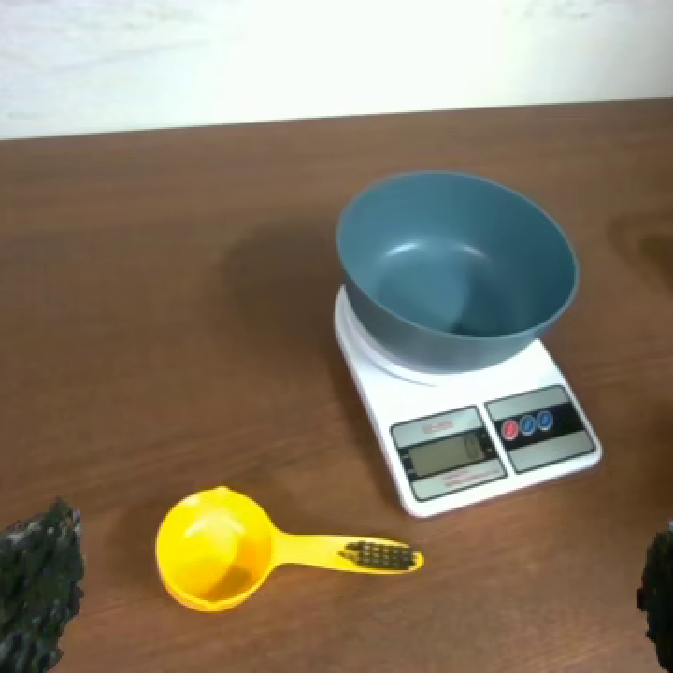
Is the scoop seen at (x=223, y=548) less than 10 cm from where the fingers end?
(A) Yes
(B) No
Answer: (B) No
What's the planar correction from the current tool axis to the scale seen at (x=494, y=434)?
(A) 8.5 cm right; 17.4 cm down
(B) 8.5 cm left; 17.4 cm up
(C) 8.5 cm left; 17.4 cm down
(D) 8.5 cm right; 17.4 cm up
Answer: (A) 8.5 cm right; 17.4 cm down
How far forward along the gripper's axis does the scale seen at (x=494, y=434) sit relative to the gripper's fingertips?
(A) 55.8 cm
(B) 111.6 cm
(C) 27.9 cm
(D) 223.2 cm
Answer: (C) 27.9 cm
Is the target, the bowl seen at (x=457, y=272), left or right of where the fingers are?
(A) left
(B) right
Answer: (B) right
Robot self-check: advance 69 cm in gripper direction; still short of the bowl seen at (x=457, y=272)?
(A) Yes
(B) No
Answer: (B) No
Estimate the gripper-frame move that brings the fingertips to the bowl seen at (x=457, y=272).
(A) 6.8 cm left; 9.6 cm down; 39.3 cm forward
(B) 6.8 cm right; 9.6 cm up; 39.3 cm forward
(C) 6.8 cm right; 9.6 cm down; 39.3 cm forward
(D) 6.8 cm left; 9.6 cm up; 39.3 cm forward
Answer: (C) 6.8 cm right; 9.6 cm down; 39.3 cm forward
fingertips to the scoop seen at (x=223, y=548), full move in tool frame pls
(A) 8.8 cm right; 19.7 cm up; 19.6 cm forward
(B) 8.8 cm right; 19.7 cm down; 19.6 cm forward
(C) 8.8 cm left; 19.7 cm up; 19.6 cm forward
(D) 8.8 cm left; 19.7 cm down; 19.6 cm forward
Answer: (D) 8.8 cm left; 19.7 cm down; 19.6 cm forward
